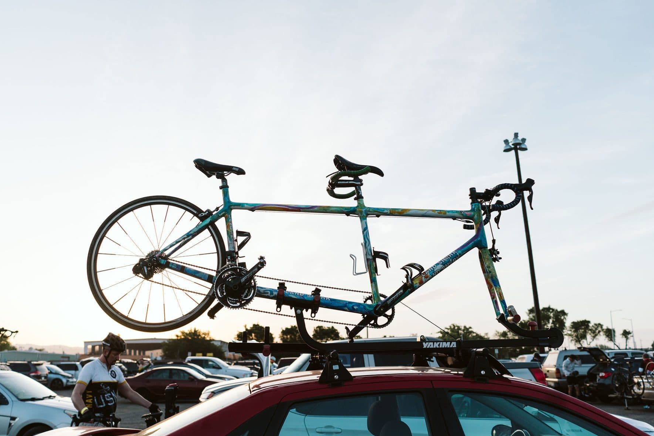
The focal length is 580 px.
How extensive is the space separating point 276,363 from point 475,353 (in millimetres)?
12559

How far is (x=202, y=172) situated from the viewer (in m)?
4.32

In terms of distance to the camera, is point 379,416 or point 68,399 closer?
point 379,416

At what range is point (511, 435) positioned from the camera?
2.79m

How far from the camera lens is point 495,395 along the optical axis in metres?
2.66

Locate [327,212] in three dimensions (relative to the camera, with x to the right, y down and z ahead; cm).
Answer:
(0, -4, 428)

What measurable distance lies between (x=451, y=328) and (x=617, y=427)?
6.54m

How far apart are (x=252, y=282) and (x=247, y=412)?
1.51m

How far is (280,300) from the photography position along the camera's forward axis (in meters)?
3.86

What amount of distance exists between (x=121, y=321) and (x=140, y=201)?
2.90ft

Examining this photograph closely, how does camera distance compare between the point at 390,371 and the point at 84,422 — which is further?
the point at 84,422

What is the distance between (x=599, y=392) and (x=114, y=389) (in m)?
17.0

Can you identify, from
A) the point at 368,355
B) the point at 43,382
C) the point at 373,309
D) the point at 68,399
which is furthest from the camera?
the point at 43,382

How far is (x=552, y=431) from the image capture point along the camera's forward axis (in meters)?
2.81

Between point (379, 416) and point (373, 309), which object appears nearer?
point (379, 416)

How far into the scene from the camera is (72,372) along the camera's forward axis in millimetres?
36656

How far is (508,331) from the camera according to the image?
167 inches

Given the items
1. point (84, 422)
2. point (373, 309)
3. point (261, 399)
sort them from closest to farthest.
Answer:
point (261, 399) < point (373, 309) < point (84, 422)

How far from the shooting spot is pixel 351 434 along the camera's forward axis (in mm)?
2640

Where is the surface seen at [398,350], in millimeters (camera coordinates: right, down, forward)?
(343, 641, 2794)

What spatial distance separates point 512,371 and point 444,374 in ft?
19.5

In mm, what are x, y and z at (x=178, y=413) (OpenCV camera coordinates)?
(-747, 985, 2897)

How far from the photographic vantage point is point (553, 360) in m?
21.9
